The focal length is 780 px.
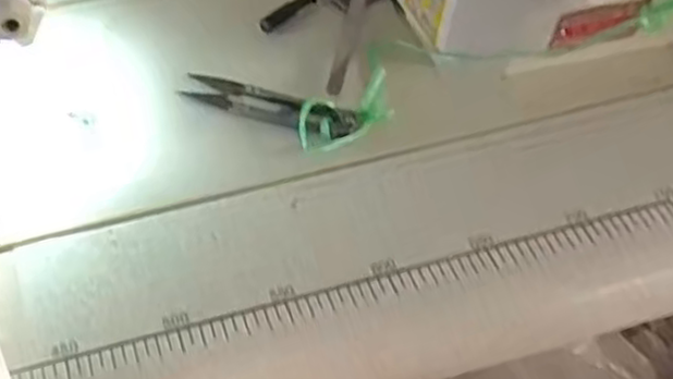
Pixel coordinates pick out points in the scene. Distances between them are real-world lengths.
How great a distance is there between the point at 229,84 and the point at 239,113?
0.025 m

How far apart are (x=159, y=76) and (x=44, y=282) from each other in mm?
141

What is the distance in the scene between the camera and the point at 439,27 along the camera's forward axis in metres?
0.444

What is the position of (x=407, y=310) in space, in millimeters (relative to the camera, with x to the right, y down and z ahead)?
(31, 55, 367)

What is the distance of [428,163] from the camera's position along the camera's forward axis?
417mm

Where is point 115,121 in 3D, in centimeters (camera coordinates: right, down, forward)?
(-11.9, -3.7, 41.2)

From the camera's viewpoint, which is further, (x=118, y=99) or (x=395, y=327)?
(x=118, y=99)

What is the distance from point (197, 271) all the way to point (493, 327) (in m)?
0.139

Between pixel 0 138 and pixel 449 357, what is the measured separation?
0.819ft

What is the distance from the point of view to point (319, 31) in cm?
46.7

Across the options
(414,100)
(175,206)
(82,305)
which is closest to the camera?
(82,305)

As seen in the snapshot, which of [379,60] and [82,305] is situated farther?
[379,60]

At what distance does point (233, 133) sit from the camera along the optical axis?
412 millimetres

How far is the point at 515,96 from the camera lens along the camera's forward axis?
0.447 m

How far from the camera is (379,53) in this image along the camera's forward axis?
45.9cm

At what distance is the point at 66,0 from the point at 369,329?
276 mm

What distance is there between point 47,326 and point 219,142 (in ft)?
0.431

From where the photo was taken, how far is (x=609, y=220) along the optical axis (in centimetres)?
39.9

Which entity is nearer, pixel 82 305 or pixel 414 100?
pixel 82 305

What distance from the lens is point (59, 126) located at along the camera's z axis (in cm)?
40.5

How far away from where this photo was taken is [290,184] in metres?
0.396

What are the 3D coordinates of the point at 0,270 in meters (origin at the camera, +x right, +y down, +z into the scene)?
(-0.156, 0.038, 0.346)

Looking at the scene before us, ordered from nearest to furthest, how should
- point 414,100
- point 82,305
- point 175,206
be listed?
point 82,305 → point 175,206 → point 414,100
